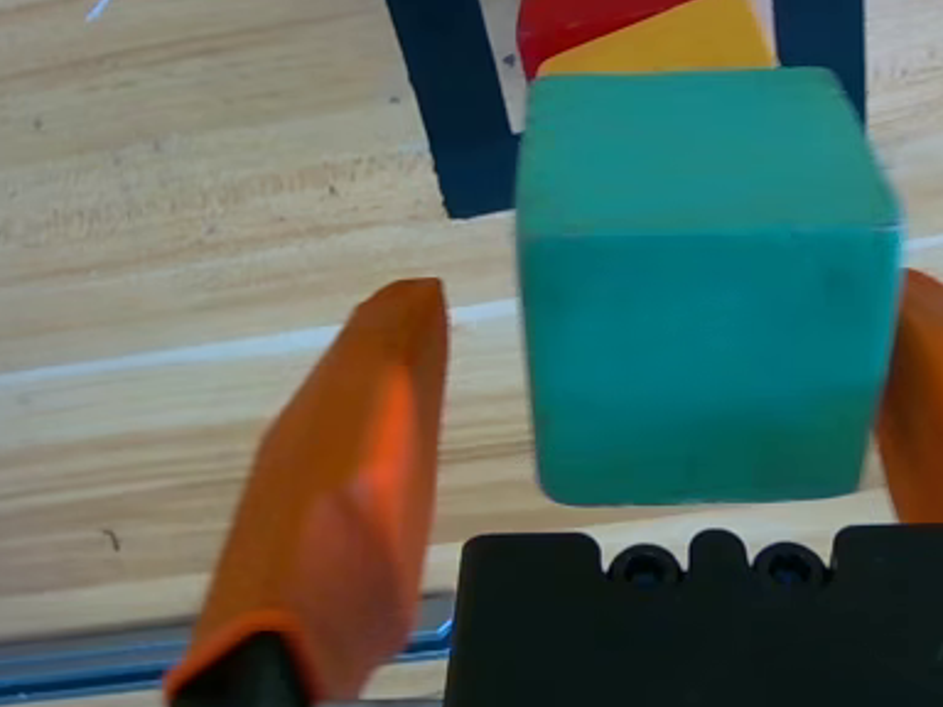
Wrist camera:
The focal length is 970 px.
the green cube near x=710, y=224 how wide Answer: Looks like 3.9 cm.
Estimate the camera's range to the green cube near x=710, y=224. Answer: 9.8 cm.
